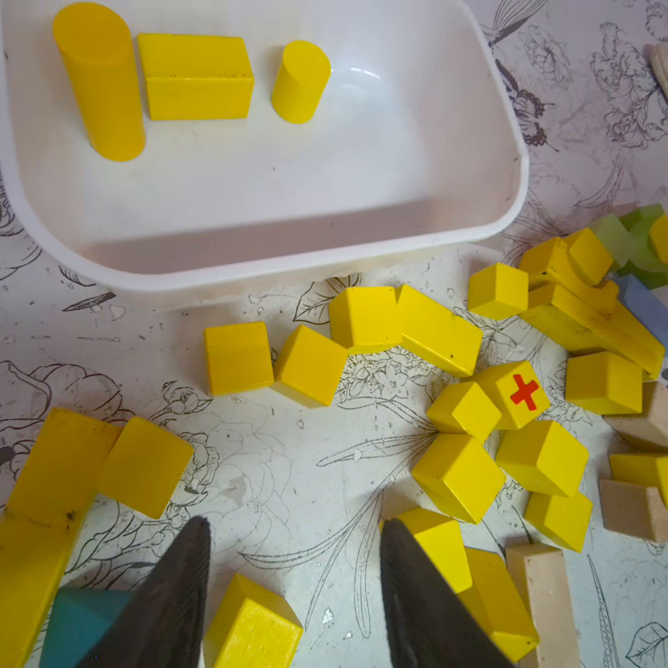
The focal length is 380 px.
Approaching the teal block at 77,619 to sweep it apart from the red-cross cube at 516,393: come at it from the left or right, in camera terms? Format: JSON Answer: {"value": "right"}
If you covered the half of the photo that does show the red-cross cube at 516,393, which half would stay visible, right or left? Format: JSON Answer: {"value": "left"}
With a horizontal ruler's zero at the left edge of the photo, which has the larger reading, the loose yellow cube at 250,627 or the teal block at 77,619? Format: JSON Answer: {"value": "the loose yellow cube"}
